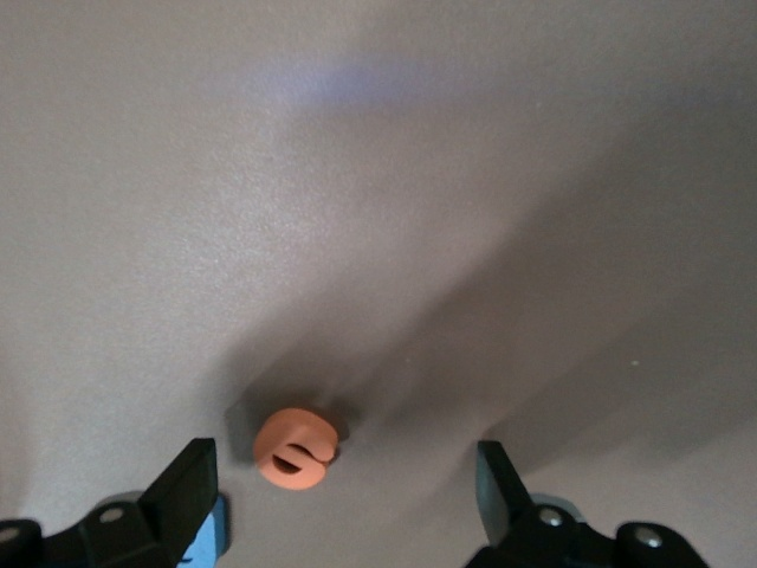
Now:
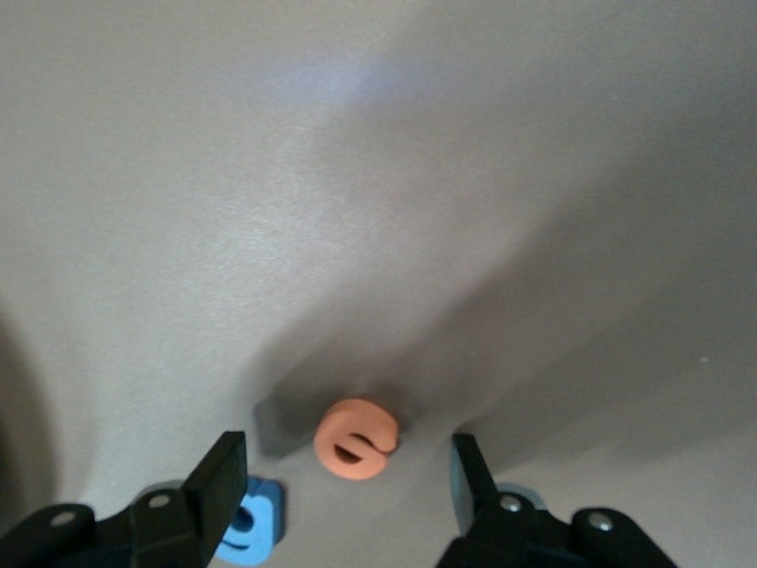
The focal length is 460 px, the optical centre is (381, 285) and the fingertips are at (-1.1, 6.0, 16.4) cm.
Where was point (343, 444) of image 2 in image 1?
[281, 454]
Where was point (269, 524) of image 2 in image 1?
[211, 536]
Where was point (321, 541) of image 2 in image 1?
[266, 551]
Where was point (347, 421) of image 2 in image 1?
[285, 431]
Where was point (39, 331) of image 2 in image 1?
out of view
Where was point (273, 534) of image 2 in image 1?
[217, 545]
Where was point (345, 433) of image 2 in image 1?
[284, 443]
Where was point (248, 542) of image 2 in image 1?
[191, 555]
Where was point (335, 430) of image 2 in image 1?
[273, 440]
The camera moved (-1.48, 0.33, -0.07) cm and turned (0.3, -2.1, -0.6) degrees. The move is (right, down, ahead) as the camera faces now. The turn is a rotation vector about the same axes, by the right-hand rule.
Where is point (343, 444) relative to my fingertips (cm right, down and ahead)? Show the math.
Same point in image 1: (281, 454)
Lens distortion: small
Corrected for the turn = (281, 454) rotated by (-0.3, 2.1, 0.6) degrees = (297, 455)
Disparity in x = 297 - 343 = -46 px
Pixels from centre = 297 - 381 = -84 px
Depth = (focal length * move right - pixels from centre * move ahead) / disparity = (460 * (-1.48) - (-84) * (-0.07)) / (-46) = (-680.8 - 5.88) / (-46) = -686.68 / (-46) = 14.9 cm
Right of the camera = (x - centre x) * depth / focal length = (343 - 381) * 14.9 / 460 = -1.2 cm
Down from the camera = (y - centre y) * depth / focal length = (444 - 285) * 14.9 / 460 = 5.2 cm
Offset = (right, down, depth) - fingertips = (-1.2, 5.2, 14.9) - (-1.1, 6.0, 16.4) = (-0.1, -0.8, -1.5) cm
If I closed now, would that point be between the fingertips? yes
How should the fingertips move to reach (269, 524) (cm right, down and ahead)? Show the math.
Same point in image 1: (211, 536)
Lens distortion: small
Corrected for the turn = (211, 536) rotated by (-0.3, 2.1, 0.6) degrees = (227, 534)
Disparity in x = 227 - 269 = -42 px
Pixels from centre = 227 - 381 = -154 px
Depth = (focal length * move right - pixels from centre * move ahead) / disparity = (460 * (-1.48) - (-154) * (-0.07)) / (-42) = (-680.8 - 10.78) / (-42) = -691.58 / (-42) = 16.5 cm
Right of the camera ~ -4.1 cm
Down from the camera ~ 8.7 cm
Offset = (right, down, depth) - fingertips = (-4.1, 8.7, 16.5) - (-1.1, 6.0, 16.4) = (-3.0, 2.7, 0.1) cm
If I closed now, would that point be between the fingertips? no
